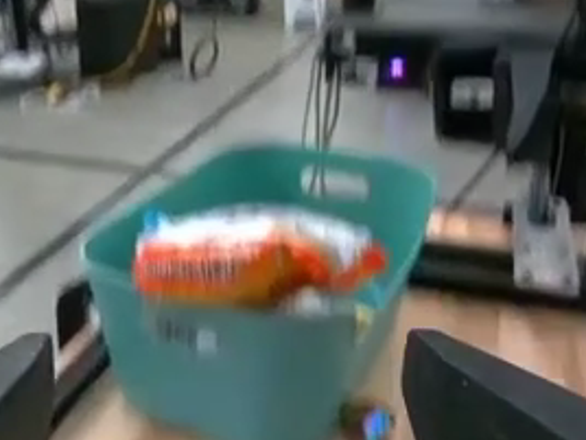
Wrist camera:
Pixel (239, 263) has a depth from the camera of 36.0 centimetres.
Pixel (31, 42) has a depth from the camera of 458.7 centimetres.
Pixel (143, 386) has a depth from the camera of 45.5 centimetres.
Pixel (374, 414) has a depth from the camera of 48.2 centimetres.
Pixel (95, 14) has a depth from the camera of 424.8 centimetres.
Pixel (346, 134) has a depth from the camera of 367.1 centimetres.
